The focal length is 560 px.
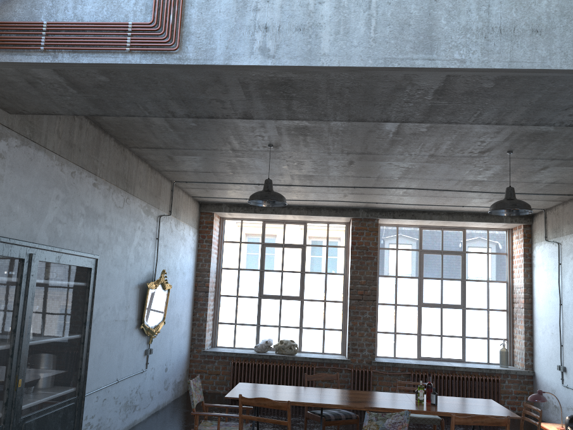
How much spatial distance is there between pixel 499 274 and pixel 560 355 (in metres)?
2.58

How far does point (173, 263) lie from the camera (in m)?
10.1

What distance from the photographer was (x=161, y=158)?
8.14 m

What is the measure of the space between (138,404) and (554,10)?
7548 millimetres

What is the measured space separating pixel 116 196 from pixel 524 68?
17.5 feet

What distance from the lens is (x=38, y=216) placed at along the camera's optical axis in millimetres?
5319

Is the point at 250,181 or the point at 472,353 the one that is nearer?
the point at 250,181

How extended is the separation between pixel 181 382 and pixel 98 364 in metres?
4.32

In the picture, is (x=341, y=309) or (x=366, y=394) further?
(x=341, y=309)

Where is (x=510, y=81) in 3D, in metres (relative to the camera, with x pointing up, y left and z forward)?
(0.85, -1.42, 3.60)

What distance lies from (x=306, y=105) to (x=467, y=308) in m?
9.09

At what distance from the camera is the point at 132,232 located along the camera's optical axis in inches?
310

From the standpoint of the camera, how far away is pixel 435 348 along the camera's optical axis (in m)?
12.0

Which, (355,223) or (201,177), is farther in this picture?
(355,223)

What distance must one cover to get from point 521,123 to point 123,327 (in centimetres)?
568

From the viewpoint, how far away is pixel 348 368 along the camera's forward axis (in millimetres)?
11143

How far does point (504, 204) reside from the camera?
6.64 metres

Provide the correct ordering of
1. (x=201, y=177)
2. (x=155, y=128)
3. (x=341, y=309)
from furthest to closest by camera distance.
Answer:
(x=341, y=309)
(x=201, y=177)
(x=155, y=128)

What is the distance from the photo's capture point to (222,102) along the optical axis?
13.9 feet

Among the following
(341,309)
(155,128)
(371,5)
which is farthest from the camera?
(341,309)

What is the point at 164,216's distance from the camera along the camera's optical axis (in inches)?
365

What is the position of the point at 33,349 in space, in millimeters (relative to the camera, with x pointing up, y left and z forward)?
(-1022, 1919, 4223)

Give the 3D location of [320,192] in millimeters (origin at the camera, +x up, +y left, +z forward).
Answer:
(401, -606, 10169)
